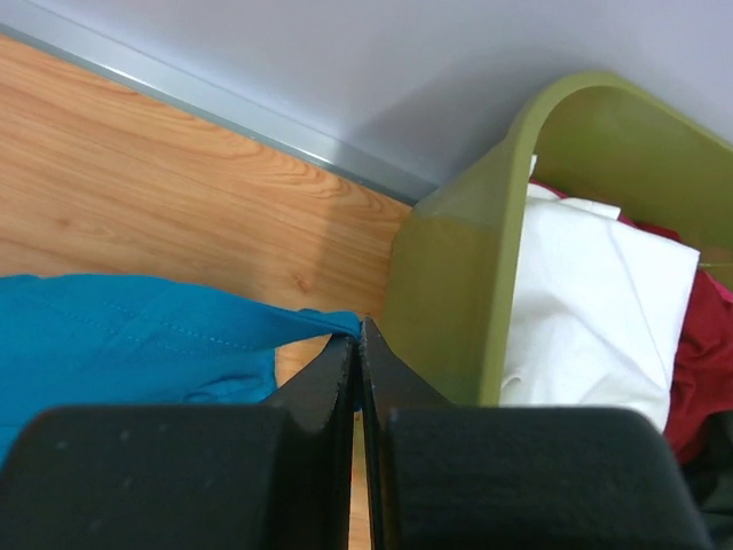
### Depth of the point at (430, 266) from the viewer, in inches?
Approximately 10.0 in.

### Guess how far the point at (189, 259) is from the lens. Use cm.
About 28.6 cm from the camera.

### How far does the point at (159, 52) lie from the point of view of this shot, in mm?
It's 292 mm away.

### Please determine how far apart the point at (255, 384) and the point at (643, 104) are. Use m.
It comes to 0.271 m.

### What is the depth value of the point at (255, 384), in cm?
28.2 cm.

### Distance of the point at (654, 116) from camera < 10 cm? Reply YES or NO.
NO

